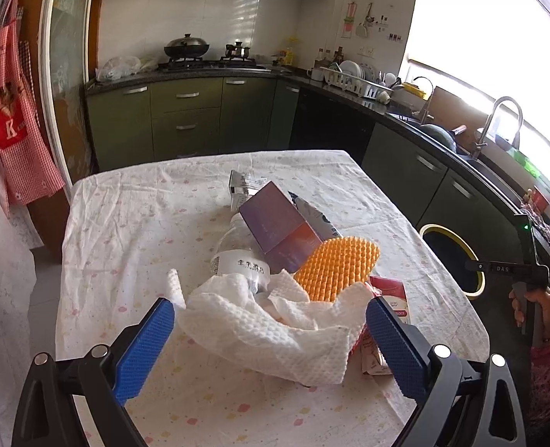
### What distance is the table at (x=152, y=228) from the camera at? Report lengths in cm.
About 31.1 cm from the camera.

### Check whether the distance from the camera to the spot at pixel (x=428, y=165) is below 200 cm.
yes

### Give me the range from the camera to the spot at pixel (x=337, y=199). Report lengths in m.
It's roughly 0.442 m from the lens.

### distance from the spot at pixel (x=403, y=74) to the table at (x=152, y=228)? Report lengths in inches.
My estimate is 67.3 in.

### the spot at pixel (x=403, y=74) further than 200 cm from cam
no

